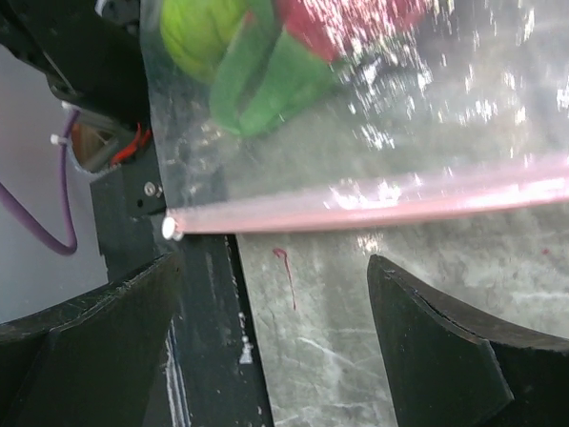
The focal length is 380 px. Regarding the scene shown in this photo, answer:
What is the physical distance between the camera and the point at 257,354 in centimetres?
24.3

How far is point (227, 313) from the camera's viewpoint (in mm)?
254

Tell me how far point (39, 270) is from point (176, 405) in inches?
7.76

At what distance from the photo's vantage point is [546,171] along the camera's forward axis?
0.181 metres

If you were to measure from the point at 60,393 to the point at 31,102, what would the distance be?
15.95 inches

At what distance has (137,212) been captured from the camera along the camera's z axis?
29.2cm

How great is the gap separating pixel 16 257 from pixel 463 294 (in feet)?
1.319

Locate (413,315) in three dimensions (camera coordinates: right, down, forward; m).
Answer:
(0.033, 0.026, 0.095)

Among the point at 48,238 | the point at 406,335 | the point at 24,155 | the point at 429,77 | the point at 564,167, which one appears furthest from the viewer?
the point at 24,155

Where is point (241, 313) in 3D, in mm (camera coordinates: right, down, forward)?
(-29, 67, 250)

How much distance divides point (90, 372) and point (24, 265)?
35.1cm

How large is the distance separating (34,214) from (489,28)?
0.402 meters

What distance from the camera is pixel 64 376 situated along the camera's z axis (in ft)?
0.241

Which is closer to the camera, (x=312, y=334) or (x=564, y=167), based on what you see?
(x=564, y=167)

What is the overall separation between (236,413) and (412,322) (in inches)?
7.53

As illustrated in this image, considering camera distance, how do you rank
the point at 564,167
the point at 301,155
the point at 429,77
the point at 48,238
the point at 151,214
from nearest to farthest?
1. the point at 564,167
2. the point at 429,77
3. the point at 301,155
4. the point at 151,214
5. the point at 48,238

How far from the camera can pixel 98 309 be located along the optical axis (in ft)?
0.290

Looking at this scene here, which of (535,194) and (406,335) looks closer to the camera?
(406,335)

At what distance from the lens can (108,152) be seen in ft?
1.028

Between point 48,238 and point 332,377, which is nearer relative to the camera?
point 332,377

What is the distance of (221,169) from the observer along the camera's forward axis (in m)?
0.268

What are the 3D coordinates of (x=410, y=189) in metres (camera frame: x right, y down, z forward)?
(0.070, -0.014, 0.209)

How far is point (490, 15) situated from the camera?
0.198m
